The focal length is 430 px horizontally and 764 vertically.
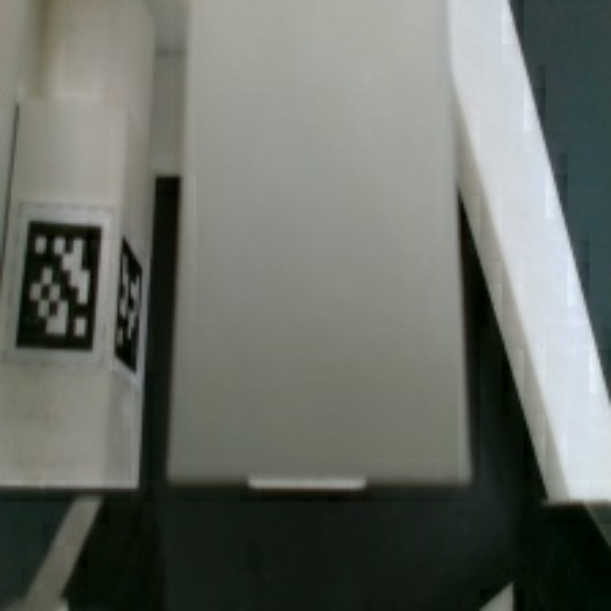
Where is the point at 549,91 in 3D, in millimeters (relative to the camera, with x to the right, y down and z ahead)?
(91, -45, 165)

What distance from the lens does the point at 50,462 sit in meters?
0.106

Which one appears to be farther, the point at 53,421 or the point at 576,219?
the point at 576,219

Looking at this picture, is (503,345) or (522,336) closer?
(522,336)

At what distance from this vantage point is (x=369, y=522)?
192mm

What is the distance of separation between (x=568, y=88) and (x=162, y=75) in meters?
0.150

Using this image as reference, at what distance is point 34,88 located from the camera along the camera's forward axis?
11.8cm

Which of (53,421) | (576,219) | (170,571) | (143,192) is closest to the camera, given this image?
(53,421)

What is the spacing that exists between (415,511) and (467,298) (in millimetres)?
58

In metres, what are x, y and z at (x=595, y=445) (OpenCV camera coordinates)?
(0.102, 0.029, 0.154)

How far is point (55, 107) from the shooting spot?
0.386 feet

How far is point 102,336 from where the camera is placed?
11.0 cm

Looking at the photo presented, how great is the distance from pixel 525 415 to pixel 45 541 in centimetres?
21.3

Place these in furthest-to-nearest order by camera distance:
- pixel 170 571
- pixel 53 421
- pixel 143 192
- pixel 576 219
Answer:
pixel 170 571
pixel 576 219
pixel 143 192
pixel 53 421

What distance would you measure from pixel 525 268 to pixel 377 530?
9.0cm

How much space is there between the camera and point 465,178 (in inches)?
6.11

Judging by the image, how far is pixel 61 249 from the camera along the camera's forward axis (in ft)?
0.368

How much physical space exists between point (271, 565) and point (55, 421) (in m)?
0.111

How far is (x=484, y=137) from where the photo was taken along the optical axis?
139 mm

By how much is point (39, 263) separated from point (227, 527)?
108mm

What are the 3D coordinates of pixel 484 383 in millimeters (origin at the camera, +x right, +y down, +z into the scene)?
(74, 20, 183)

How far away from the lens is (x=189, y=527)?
0.193m

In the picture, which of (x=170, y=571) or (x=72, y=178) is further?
(x=170, y=571)
